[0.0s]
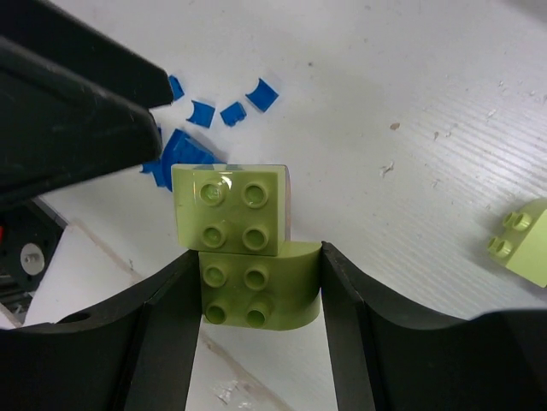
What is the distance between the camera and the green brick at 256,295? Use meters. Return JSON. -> {"answer_m": 0.127}
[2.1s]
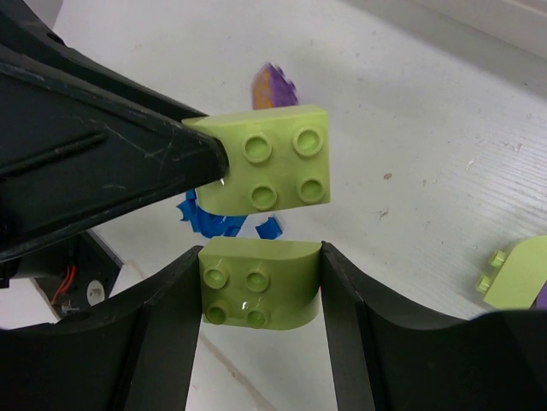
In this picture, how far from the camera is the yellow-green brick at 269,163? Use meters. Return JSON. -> {"answer_m": 0.106}
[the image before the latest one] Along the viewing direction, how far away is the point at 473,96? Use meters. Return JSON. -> {"answer_m": 0.195}
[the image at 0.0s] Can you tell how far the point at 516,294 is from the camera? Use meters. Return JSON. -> {"answer_m": 0.190}
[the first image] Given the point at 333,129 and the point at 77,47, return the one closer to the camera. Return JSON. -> {"answer": "point at 77,47"}
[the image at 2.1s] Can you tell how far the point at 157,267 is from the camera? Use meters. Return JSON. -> {"answer_m": 0.339}
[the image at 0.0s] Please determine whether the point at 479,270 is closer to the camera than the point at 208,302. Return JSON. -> {"answer": false}
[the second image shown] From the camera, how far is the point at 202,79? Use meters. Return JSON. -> {"answer_m": 0.333}
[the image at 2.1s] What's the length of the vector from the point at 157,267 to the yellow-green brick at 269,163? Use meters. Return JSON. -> {"answer_m": 0.271}
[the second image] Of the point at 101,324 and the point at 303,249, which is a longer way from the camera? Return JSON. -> {"answer": "point at 303,249"}
